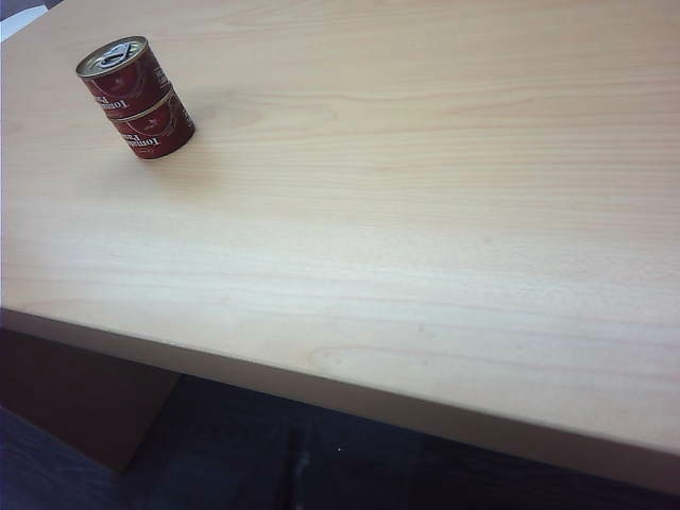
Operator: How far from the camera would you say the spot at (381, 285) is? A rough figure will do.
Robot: Roughly 229 mm.
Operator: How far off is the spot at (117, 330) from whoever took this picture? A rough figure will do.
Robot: Roughly 256 mm.
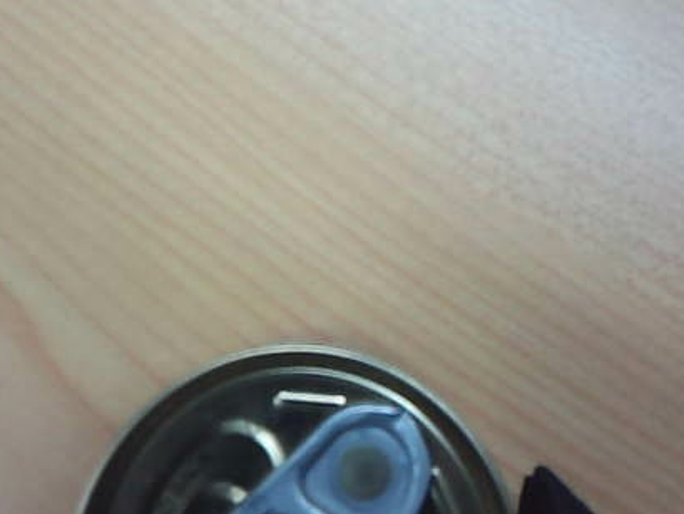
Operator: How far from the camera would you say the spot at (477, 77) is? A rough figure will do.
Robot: Roughly 137 mm.
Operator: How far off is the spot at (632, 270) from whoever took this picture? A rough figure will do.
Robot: Roughly 135 mm.
